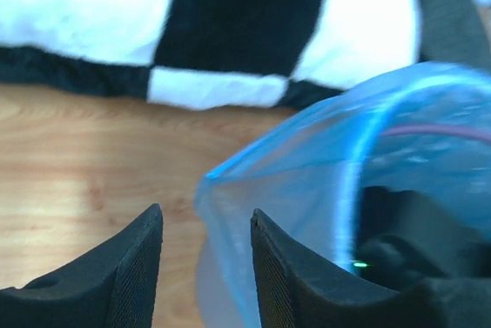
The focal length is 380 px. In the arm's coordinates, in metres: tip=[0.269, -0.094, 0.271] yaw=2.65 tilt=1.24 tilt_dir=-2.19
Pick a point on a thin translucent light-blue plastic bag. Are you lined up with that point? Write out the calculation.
Thin translucent light-blue plastic bag: pixel (298, 174)
Spot straight below the gripper: (119, 264)
Error right in the image ≈ 0.060 m
Error up in the image ≈ 0.031 m
Image right, in the arm's axes = (cos(yaw), sin(yaw)) = (cos(2.65), sin(2.65)) = (-0.882, 0.472)
Image up, in the arm's axes = (-sin(yaw), cos(yaw)) = (-0.472, -0.882)
Move = error right × image right + error up × image up = 0.060 × (-0.882, 0.472) + 0.031 × (-0.472, -0.882) = (-0.068, 0.001) m
New position = tip + move = (0.269, -0.094) + (-0.068, 0.001) = (0.201, -0.093) m
Distance to move = √((-0.068)² + 0.001²) = 0.068 m
Lined up (within 0.02 m)? 0.068 ≥ 0.02, so no
